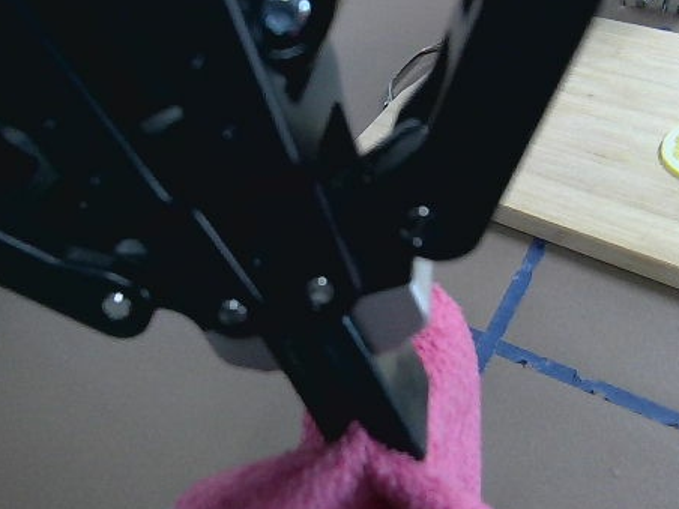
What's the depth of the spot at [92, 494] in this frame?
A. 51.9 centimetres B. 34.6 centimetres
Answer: B. 34.6 centimetres
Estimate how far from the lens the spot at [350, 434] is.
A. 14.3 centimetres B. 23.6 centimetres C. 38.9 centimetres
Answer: A. 14.3 centimetres
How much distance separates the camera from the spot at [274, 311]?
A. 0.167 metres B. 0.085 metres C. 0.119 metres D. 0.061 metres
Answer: C. 0.119 metres
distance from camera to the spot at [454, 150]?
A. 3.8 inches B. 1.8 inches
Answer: A. 3.8 inches
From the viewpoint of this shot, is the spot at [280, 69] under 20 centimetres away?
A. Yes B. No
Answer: A. Yes
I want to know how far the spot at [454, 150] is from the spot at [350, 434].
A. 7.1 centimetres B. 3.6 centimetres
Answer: A. 7.1 centimetres
